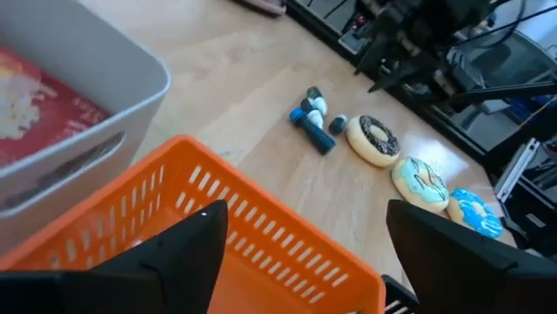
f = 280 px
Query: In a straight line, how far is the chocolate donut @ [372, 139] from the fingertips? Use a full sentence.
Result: Distance from the claw tips to the chocolate donut @ [372, 139] is estimated at 28.2 centimeters.
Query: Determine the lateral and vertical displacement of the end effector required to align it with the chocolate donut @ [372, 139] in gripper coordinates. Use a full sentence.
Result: The alignment correction needed for the chocolate donut @ [372, 139] in the end effector's frame is 10.7 centimeters right and 4.5 centimeters down.
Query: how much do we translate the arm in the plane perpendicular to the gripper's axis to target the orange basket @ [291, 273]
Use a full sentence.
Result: Pointing the fingers straight at the orange basket calls for a shift of 0.3 centimeters left and 8.0 centimeters down.
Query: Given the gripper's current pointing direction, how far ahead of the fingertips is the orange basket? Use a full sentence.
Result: The axial distance from the jaws to the orange basket is 5.5 centimeters.
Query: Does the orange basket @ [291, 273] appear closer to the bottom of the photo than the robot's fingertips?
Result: Yes.
